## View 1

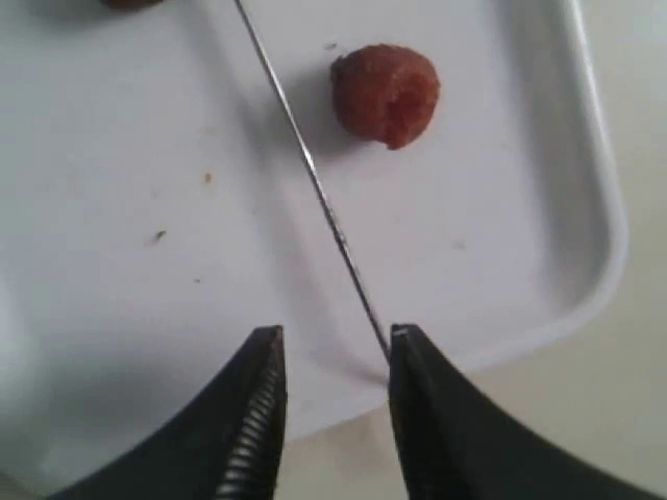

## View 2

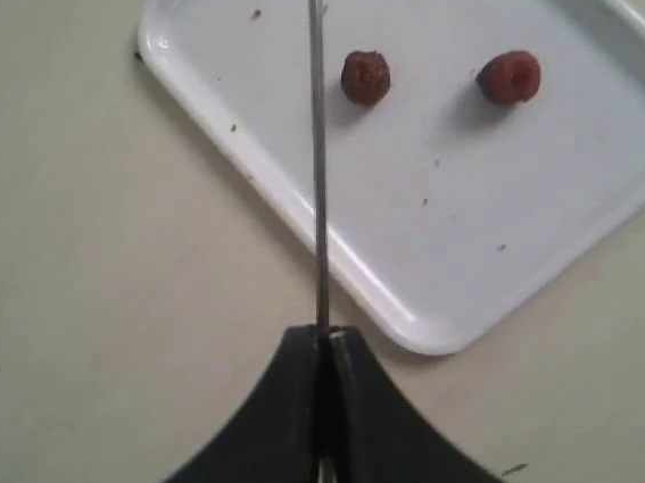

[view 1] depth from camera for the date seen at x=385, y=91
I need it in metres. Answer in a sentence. Looking through the camera, the date seen at x=385, y=91 is about 0.123 meters away.
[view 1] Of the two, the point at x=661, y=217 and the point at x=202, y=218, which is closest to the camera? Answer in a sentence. Out of the point at x=661, y=217 and the point at x=202, y=218, closest to the camera is the point at x=202, y=218.
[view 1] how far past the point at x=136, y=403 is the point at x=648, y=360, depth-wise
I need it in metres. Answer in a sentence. The extra depth of the point at x=648, y=360 over the point at x=136, y=403 is 0.025 meters.
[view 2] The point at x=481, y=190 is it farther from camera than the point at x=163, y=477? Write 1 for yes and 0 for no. 0
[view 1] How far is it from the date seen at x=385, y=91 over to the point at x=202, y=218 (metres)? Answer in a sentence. The actual distance between the date seen at x=385, y=91 and the point at x=202, y=218 is close to 0.061 meters.
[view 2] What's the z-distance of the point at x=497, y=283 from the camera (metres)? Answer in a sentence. The z-distance from the camera to the point at x=497, y=283 is 0.286 meters.
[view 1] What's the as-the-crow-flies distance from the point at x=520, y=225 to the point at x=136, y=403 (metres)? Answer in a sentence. The distance separating the point at x=520, y=225 and the point at x=136, y=403 is roughly 0.127 meters.
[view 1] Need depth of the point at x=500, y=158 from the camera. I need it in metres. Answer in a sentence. The range from the camera to the point at x=500, y=158 is 0.153 meters.
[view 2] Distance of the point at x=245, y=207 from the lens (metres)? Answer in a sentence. The camera is separated from the point at x=245, y=207 by 0.316 meters.
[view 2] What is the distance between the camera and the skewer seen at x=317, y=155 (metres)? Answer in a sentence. The skewer seen at x=317, y=155 appears at a camera distance of 0.301 meters.
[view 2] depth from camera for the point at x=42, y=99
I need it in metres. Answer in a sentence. The point at x=42, y=99 sits 0.341 meters from the camera.
